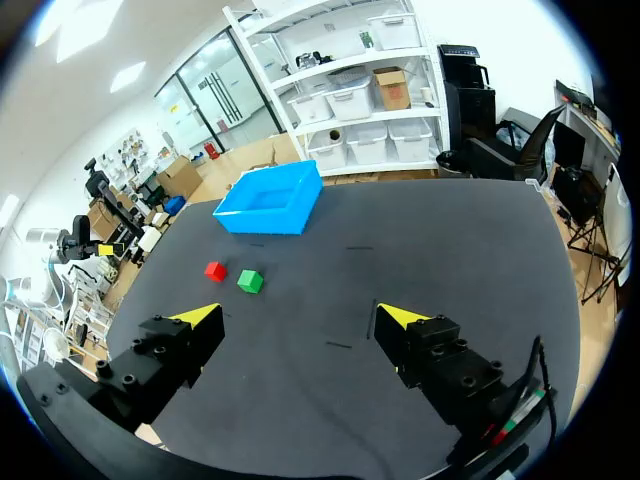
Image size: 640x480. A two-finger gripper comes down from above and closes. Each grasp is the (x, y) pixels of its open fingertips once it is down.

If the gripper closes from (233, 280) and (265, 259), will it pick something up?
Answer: No

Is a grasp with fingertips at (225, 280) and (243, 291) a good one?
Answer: No

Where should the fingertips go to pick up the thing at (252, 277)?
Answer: [[236, 293], [270, 272]]

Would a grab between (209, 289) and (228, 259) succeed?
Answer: Yes

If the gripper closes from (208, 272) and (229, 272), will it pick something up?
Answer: Yes

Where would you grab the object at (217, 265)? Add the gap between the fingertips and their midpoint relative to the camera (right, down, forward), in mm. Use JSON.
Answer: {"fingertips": [[207, 283], [227, 263]], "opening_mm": 64, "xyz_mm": [-195, 87, 422]}

